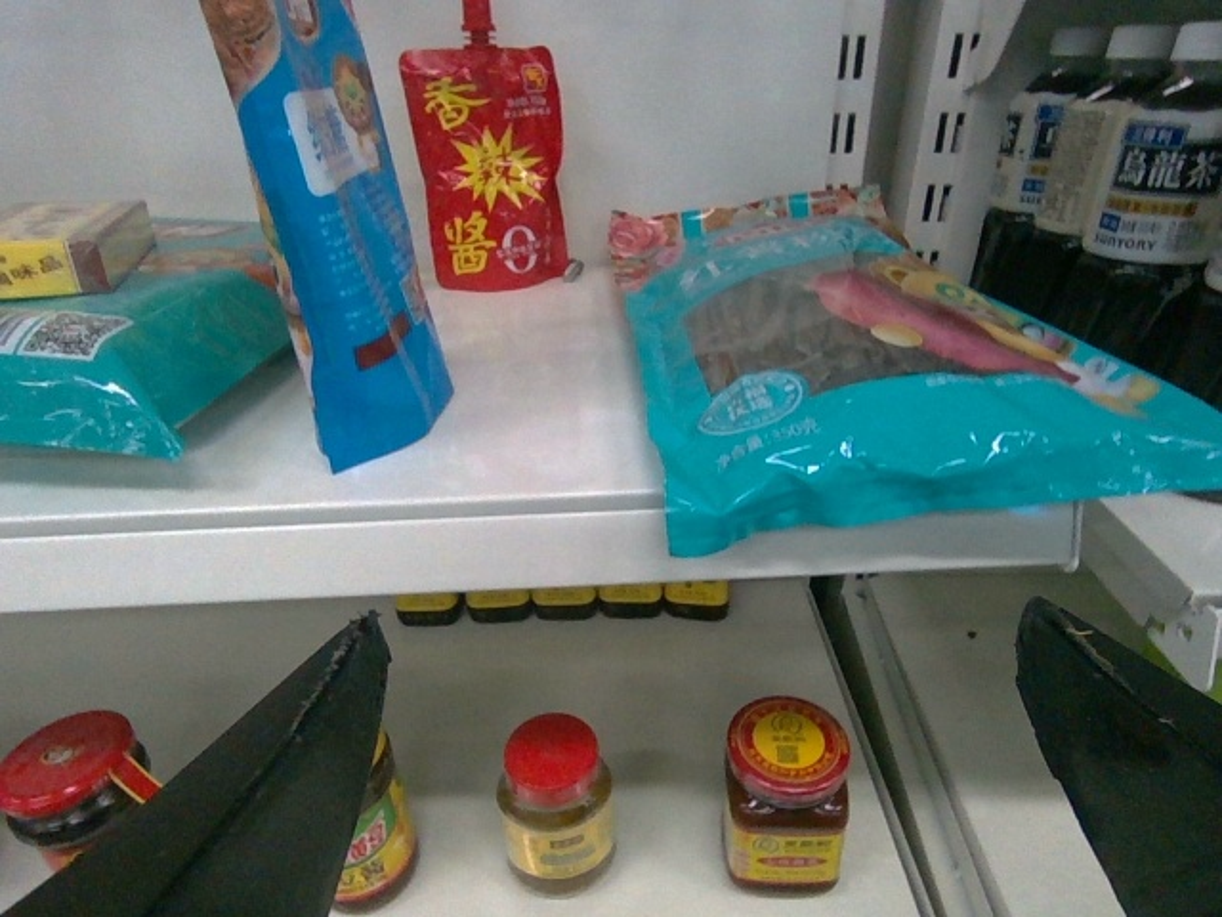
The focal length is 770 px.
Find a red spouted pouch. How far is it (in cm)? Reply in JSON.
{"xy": [482, 161], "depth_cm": 50.1}
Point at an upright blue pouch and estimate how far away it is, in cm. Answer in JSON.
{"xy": [335, 230], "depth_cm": 27.6}
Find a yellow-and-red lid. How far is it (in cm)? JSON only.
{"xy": [783, 791], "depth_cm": 41.4}
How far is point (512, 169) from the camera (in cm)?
51.0
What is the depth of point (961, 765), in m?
0.55
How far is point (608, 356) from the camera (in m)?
0.42
